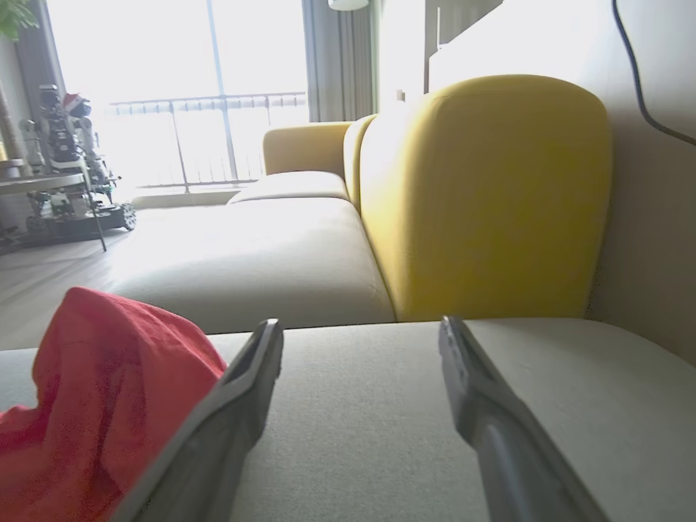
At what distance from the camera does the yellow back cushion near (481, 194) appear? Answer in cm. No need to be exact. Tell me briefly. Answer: 57 cm or so.
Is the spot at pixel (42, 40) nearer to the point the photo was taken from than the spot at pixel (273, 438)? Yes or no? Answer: No.
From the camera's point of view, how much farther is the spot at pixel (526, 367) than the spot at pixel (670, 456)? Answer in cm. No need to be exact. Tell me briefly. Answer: Around 12 cm deeper.
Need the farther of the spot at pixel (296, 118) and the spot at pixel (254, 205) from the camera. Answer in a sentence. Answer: The spot at pixel (296, 118) is further away.
